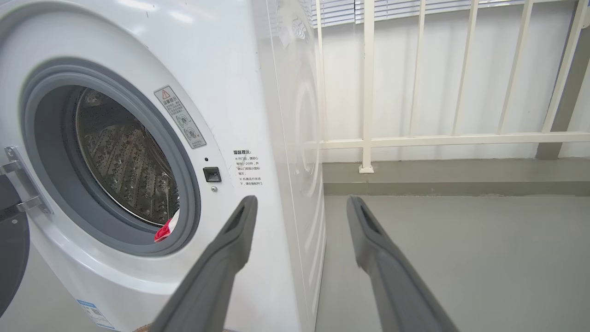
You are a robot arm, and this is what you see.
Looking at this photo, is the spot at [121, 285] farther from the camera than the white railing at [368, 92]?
nope
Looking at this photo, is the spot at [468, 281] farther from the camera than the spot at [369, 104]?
nope
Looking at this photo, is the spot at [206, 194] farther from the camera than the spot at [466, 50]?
nope
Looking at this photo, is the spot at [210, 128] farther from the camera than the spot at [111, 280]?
nope
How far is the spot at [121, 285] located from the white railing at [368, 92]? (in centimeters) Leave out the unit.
97.2
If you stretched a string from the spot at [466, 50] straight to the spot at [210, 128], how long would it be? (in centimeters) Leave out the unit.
104.8
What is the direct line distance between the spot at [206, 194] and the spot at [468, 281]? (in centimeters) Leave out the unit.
69.8
